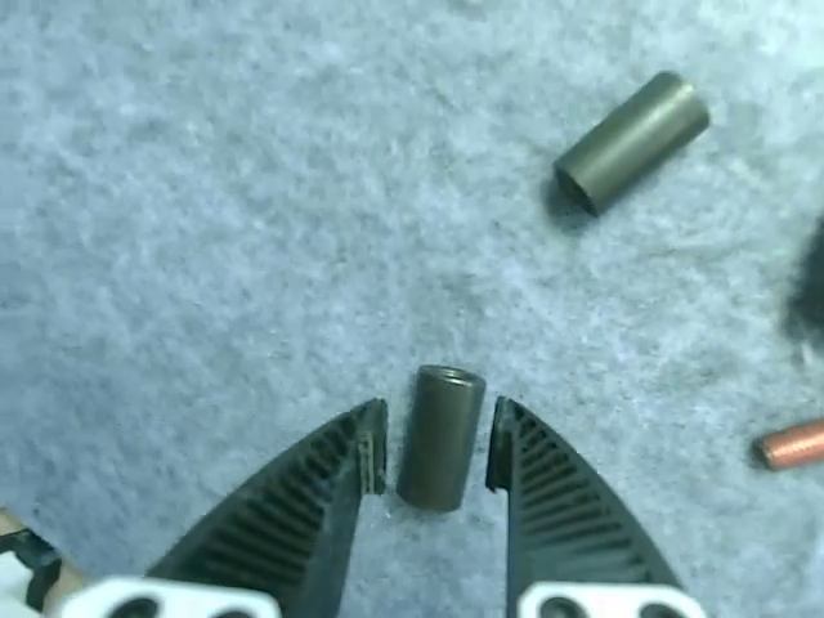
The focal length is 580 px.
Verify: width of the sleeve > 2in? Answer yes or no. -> No
